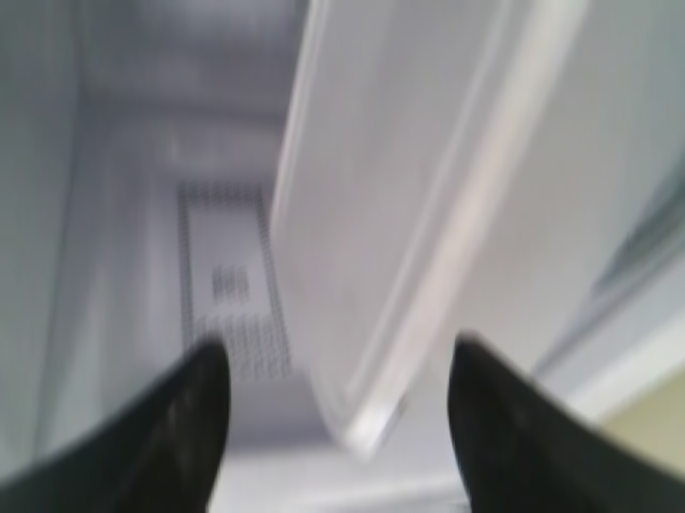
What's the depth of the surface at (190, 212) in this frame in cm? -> 32.8 centimetres.
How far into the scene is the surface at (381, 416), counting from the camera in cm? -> 17.2 centimetres.
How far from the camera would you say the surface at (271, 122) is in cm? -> 37.2 centimetres.
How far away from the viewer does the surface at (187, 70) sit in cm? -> 35.2 centimetres.
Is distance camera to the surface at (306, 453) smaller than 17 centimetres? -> No.
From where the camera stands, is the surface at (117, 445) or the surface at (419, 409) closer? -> The surface at (117, 445).
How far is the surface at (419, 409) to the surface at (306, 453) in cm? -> 5.7 centimetres.
